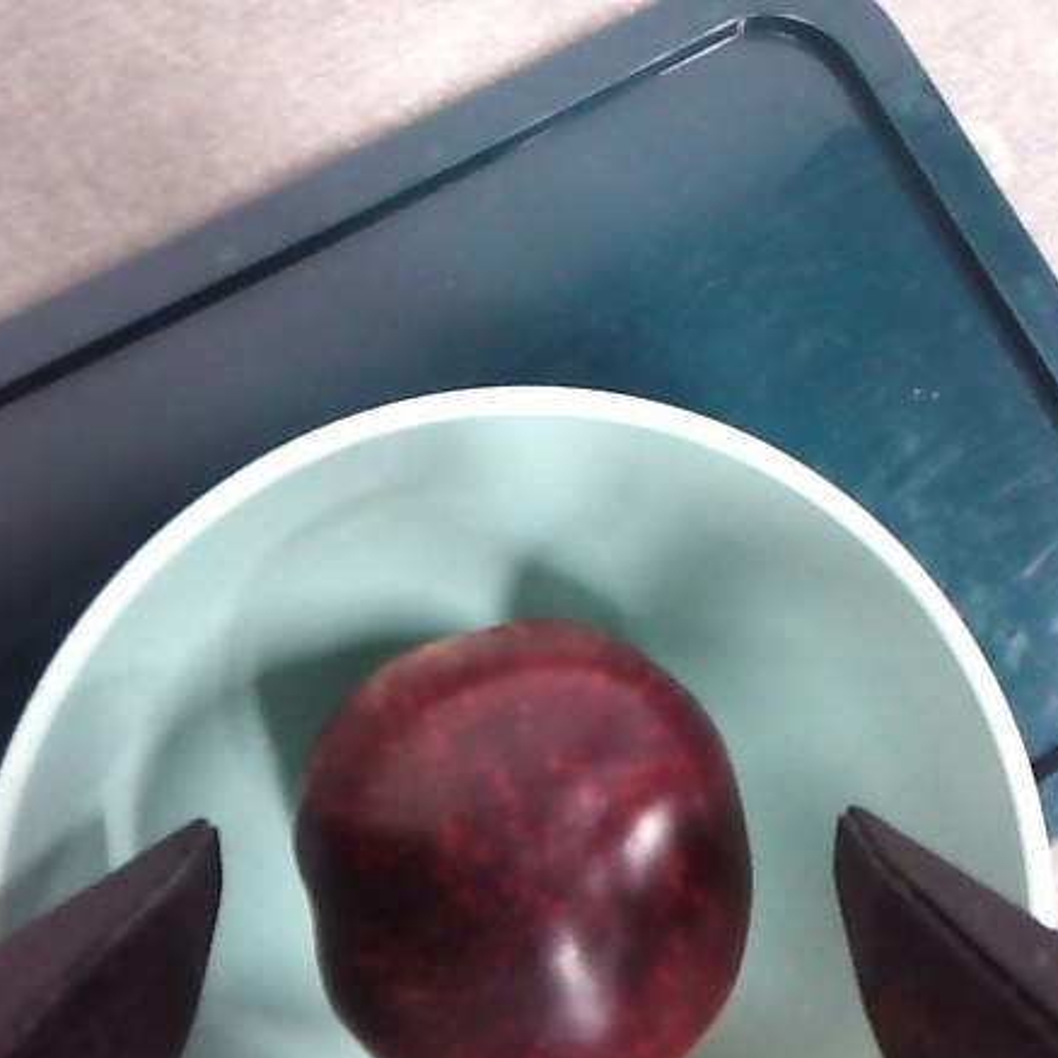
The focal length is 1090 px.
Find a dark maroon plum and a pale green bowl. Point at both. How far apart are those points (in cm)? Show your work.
Dark maroon plum: at (527, 863), depth: about 11.5 cm
Pale green bowl: at (878, 631), depth: about 15.3 cm
Gap across the image: about 5.4 cm
Depth gap = 15.3 - 11.5 = 3.8 cm
Total distance = sqrt(gap across the image^2 + depth gap^2) = sqrt(5.4^2 + 3.8^2) = 6.6 cm
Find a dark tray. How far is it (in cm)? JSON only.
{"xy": [708, 291], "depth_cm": 19.9}
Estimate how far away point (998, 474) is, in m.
0.203
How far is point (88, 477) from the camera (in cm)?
17.7
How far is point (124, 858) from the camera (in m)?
0.142
